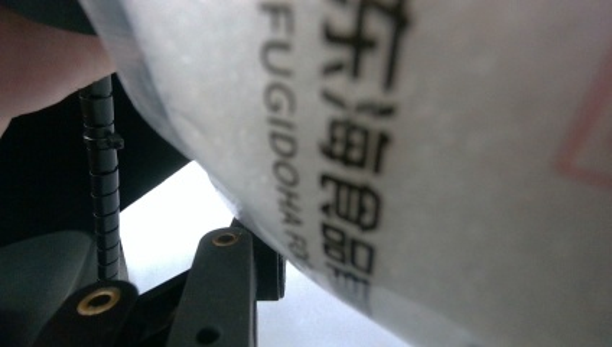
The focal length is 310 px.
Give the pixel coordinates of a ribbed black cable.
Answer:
[100,195]

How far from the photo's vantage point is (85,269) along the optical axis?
20.0 cm

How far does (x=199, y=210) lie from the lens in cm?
31.6

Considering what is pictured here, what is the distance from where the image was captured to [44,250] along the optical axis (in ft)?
0.705

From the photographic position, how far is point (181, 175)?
36.7 centimetres

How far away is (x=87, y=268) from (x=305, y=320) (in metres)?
0.145

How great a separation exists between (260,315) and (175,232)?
138 millimetres

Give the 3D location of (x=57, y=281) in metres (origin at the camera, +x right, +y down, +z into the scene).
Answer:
(-0.154, 0.067, 0.193)

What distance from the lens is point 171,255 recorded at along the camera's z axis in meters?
0.289

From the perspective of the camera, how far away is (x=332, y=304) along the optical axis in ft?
0.674

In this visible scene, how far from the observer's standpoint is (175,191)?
352mm

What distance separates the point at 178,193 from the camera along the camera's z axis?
13.66 inches

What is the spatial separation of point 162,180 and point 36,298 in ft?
0.677

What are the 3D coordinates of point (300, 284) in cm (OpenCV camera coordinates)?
(-0.3, 7.9, 22.3)

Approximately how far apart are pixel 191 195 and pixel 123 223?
8.5 centimetres
